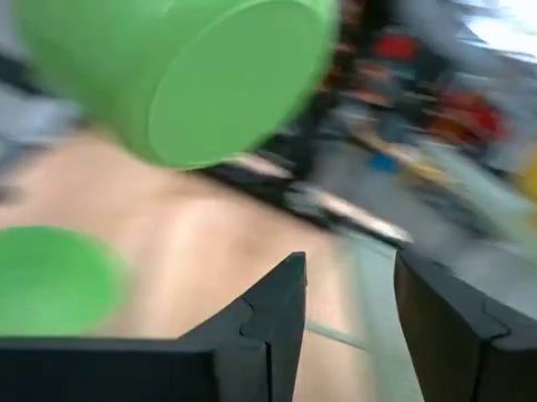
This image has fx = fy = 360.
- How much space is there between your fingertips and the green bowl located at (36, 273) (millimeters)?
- 338 millimeters.
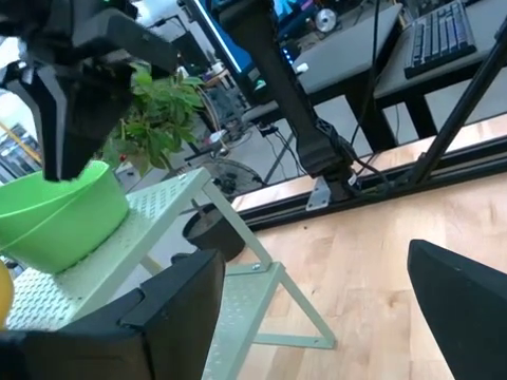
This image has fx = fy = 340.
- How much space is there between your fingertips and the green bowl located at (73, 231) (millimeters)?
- 241 millimeters.
